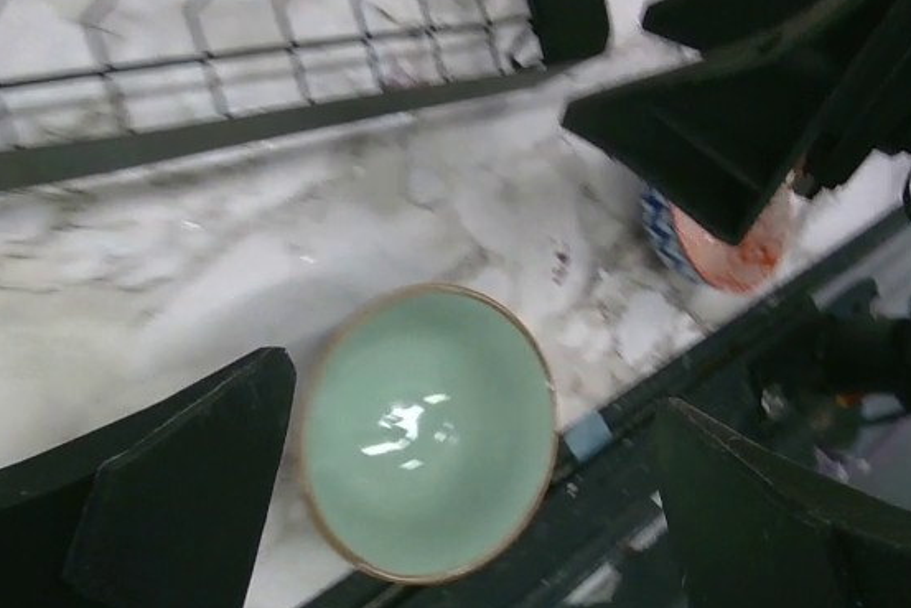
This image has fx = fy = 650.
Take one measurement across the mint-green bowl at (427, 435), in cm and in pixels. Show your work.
Actual size ≈ 11.8 cm
Edge pixels: (427, 285), (427, 582)
Size in the image = 582 - 285 = 297 px
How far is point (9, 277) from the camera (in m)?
0.232
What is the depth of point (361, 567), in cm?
24.1
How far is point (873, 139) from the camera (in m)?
0.210
